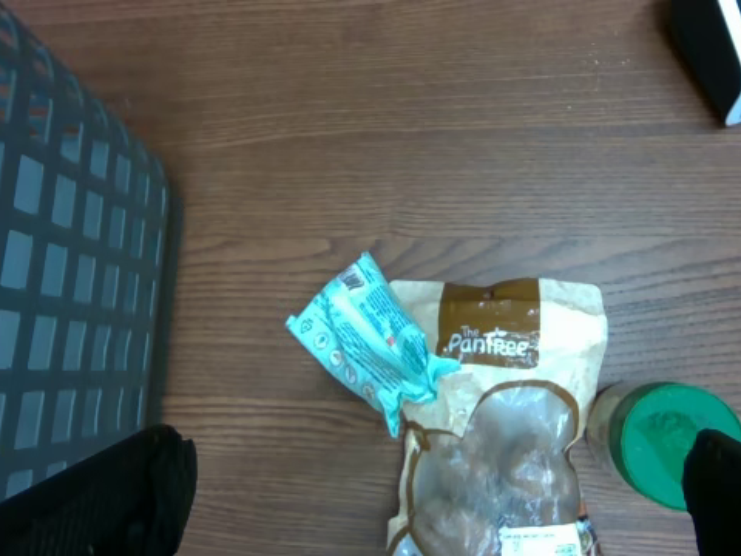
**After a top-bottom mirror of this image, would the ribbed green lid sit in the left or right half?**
right

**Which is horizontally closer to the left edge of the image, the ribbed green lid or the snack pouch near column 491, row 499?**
the snack pouch

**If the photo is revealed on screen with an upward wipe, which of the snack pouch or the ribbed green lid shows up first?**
the snack pouch

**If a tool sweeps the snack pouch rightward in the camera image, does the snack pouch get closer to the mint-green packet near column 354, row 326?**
no

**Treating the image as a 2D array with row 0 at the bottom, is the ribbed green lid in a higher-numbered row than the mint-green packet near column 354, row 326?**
no

